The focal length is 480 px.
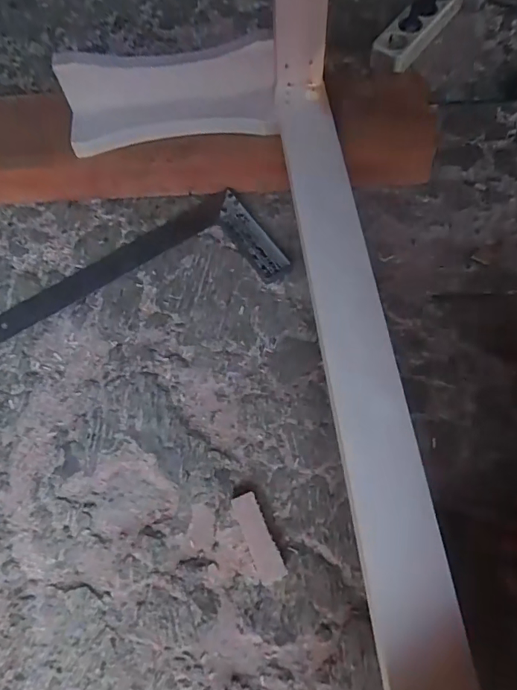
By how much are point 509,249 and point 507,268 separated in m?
0.029

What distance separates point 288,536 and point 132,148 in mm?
507

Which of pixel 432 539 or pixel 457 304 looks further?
pixel 457 304

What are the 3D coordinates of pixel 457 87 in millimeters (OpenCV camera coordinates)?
(313, -406, 758)

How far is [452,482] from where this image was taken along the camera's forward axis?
0.492m

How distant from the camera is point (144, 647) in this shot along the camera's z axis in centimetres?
44.6

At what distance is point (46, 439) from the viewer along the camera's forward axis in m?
0.539

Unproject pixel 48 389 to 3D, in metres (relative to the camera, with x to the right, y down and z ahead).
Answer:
(-0.248, 0.052, 0.567)

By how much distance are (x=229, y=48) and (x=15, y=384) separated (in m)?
0.475

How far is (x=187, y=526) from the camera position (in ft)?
1.615

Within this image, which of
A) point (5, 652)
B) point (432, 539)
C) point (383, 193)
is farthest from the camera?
point (383, 193)

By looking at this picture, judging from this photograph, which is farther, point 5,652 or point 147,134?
point 147,134

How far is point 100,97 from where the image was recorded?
602 millimetres

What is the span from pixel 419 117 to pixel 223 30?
0.413m

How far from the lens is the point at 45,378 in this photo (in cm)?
57.3

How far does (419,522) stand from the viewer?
1.265 feet

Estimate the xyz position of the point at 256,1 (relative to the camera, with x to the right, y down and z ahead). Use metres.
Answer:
(-0.003, -0.606, 0.850)

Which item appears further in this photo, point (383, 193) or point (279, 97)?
point (383, 193)

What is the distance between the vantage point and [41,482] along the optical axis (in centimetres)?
51.6

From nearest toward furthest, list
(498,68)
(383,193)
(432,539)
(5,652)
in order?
(432,539) < (5,652) < (383,193) < (498,68)

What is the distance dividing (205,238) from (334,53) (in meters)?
0.408

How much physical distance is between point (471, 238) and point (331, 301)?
27.5cm

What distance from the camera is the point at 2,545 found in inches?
19.36
